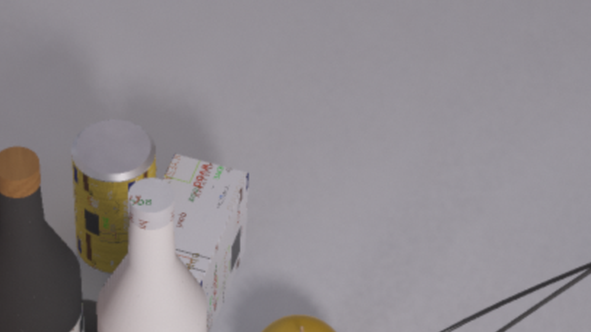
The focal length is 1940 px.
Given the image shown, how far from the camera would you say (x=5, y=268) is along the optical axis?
1308 mm

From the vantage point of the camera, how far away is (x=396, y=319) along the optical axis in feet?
5.159

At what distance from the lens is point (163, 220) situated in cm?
124.9

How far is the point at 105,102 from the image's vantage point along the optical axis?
1.718 meters

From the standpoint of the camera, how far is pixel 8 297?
4.319 ft

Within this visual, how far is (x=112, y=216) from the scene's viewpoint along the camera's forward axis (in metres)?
1.530

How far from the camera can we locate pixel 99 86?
1.731 m

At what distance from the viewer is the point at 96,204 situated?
152.3cm
